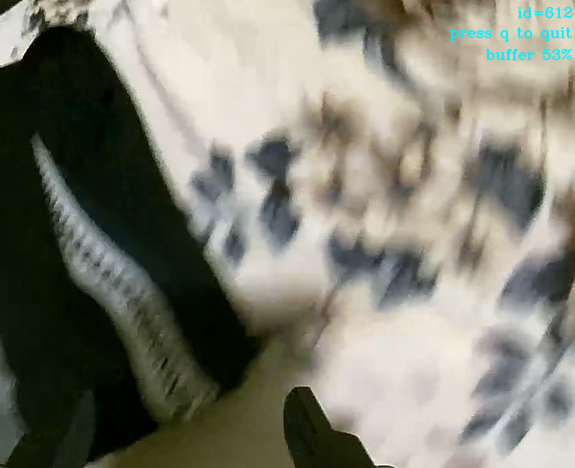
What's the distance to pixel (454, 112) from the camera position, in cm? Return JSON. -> {"value_cm": 20.8}
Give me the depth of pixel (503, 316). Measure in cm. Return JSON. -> {"value_cm": 19.4}
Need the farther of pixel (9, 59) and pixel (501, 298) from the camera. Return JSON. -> {"value": "pixel (9, 59)"}
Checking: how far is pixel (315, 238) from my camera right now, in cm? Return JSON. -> {"value_cm": 21.9}
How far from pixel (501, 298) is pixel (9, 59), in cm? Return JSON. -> {"value_cm": 39.2}
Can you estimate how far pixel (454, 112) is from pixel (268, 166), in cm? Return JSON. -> {"value_cm": 11.0}
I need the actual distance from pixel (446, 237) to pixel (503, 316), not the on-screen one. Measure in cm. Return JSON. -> {"value_cm": 5.1}
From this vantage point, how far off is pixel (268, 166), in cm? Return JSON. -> {"value_cm": 22.7}
